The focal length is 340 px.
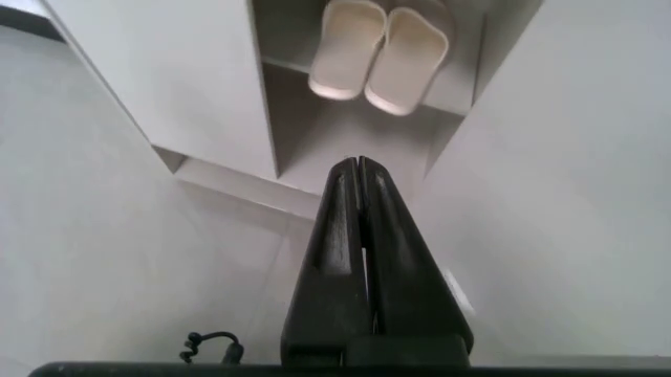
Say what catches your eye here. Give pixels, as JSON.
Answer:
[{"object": "white slippers", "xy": [382, 47]}]

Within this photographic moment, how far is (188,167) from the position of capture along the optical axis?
0.814 m

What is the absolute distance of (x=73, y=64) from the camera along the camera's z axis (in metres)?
0.869

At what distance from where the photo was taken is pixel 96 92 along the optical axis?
0.846 m

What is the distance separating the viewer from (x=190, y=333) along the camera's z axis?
705 millimetres
